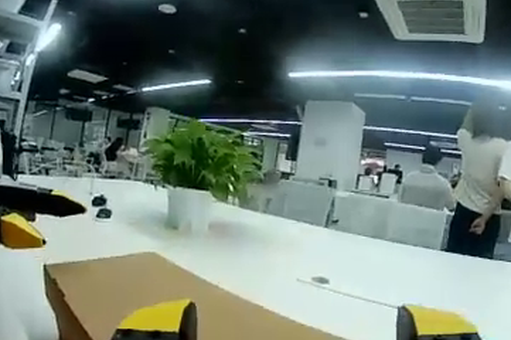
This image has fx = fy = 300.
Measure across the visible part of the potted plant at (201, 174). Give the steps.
Actual size: about 28.1 cm
Opposite edges: (164, 184), (255, 160)
Size in the image = sqrt((255 - 164)^2 + (184 - 160)^2) = 94 px
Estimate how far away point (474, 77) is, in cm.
315.2
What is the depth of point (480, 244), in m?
1.672
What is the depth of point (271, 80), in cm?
477.1
